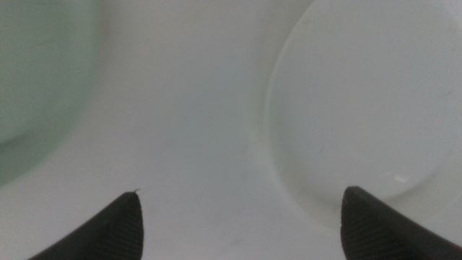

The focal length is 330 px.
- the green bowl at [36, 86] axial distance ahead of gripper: 0.069 meters
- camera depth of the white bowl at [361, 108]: 0.221 meters
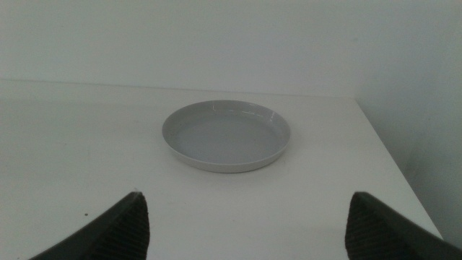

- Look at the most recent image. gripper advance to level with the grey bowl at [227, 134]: 0.353 meters
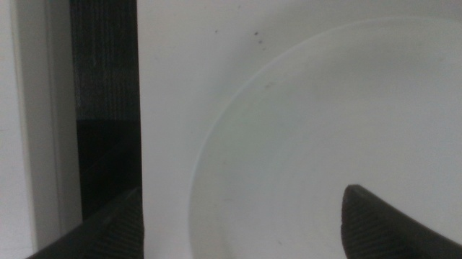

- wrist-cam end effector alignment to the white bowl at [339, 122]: right 0.049 meters, up 0.015 meters
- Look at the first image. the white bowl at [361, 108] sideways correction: right 0.083 meters
